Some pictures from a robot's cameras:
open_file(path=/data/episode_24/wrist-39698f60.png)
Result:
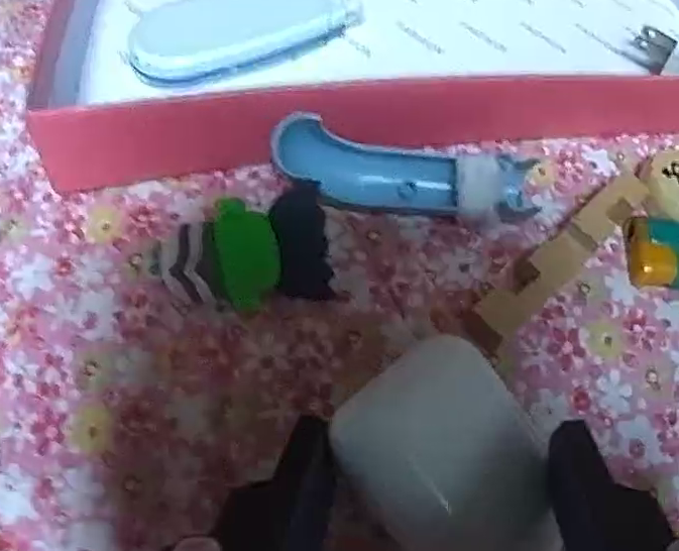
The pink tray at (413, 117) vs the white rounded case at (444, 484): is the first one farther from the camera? yes
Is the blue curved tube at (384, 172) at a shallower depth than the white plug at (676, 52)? yes
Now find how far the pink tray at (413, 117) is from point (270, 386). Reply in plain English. I'd say 88 mm.
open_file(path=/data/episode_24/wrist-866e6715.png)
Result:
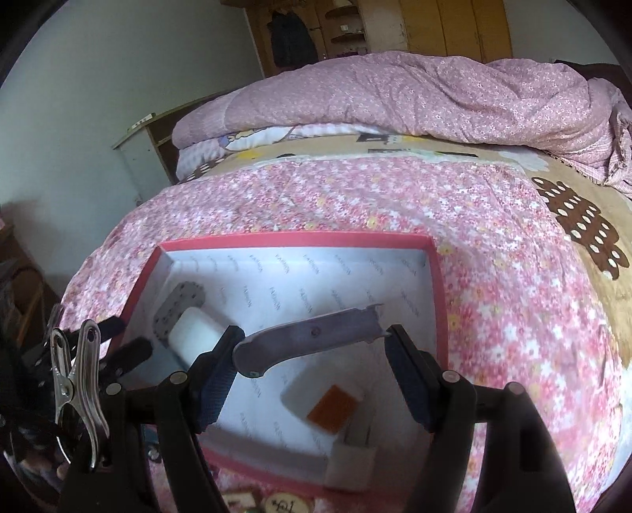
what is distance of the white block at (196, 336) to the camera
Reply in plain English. The white block at (196, 336) sits about 169 mm away.
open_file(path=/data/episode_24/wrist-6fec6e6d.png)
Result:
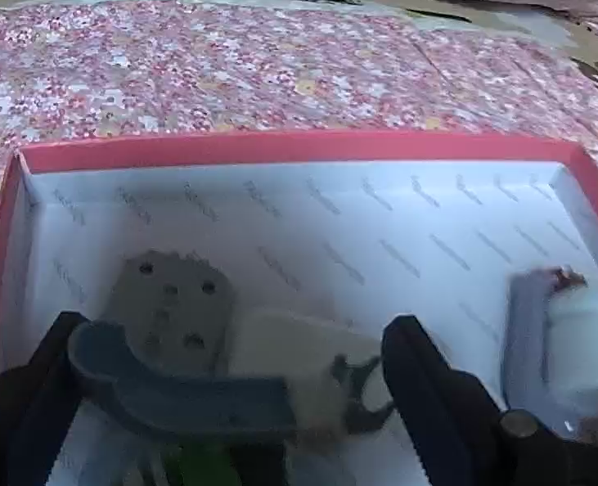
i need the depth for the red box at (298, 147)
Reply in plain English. About 206 mm.
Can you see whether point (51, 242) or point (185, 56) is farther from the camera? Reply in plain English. The more distant is point (185, 56).
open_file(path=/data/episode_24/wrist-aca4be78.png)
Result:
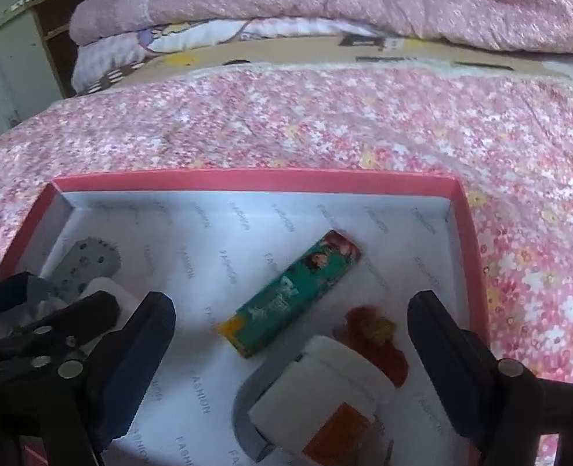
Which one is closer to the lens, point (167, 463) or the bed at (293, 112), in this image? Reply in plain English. Point (167, 463), by the look of it.
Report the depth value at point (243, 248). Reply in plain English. It's roughly 204 mm from the lens.
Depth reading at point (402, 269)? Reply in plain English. I'd estimate 179 mm.
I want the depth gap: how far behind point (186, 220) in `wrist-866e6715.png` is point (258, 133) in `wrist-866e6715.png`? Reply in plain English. Approximately 262 mm.
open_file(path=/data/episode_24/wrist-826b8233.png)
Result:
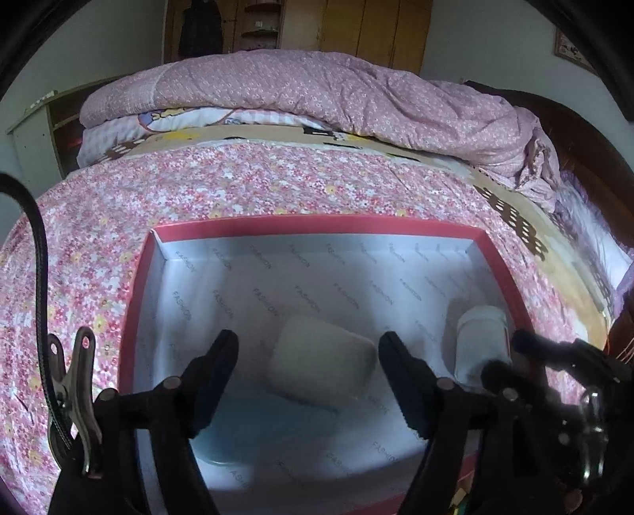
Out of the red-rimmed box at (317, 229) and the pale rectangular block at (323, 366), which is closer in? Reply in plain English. The pale rectangular block is in front.
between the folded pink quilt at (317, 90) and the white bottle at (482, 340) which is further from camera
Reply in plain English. The folded pink quilt sits farther back.
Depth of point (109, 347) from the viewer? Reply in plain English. It's about 111 mm away.
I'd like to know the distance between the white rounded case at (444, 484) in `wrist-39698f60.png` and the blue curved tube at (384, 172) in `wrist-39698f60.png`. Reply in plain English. Around 96 mm, point to point.
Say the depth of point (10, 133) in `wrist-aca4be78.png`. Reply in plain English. Looks like 424 mm.
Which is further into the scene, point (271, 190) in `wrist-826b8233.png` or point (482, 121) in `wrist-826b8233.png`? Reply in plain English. Point (482, 121) in `wrist-826b8233.png`, by depth.
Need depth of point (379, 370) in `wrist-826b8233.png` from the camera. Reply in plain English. Around 136 mm.
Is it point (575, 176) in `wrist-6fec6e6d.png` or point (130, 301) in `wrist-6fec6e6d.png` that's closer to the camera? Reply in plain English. Point (130, 301) in `wrist-6fec6e6d.png` is closer to the camera.
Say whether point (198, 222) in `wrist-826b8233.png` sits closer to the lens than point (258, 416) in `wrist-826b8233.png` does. no
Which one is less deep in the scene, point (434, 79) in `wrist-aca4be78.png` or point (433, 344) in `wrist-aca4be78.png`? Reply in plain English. The closer one is point (433, 344) in `wrist-aca4be78.png`.
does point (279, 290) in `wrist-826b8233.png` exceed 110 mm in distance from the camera yes
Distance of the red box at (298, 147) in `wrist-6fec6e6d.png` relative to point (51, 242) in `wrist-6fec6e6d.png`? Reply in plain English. approx 108 mm
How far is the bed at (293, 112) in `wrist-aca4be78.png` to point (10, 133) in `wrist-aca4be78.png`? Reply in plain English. ~455 mm
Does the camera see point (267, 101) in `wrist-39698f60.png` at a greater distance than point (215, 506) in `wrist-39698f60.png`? yes
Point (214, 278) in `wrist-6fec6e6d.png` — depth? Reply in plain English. It's roughly 181 mm from the lens.
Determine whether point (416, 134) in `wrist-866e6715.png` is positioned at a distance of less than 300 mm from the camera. no
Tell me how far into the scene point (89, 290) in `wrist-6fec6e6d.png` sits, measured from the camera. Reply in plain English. 173 mm, roughly.
